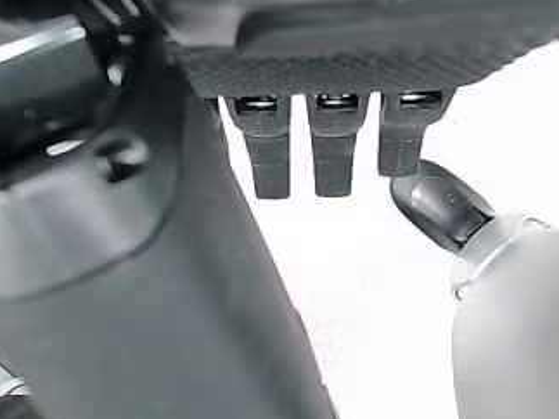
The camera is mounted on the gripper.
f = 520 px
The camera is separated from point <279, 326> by 0.063 m.
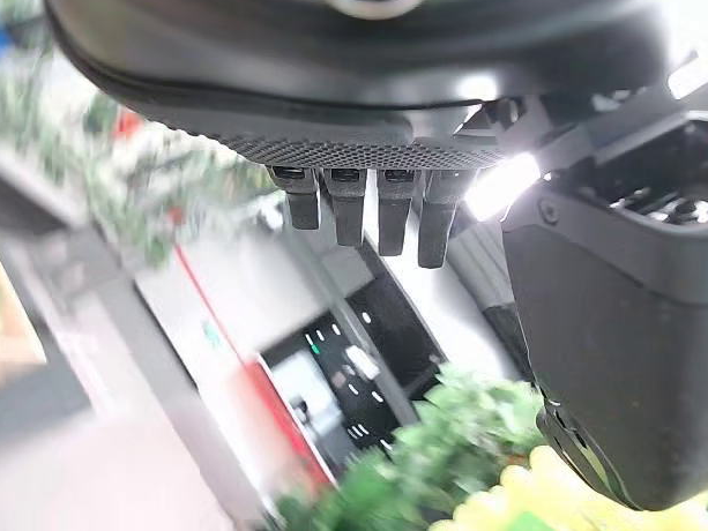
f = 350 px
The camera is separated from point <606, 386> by 0.066 m.
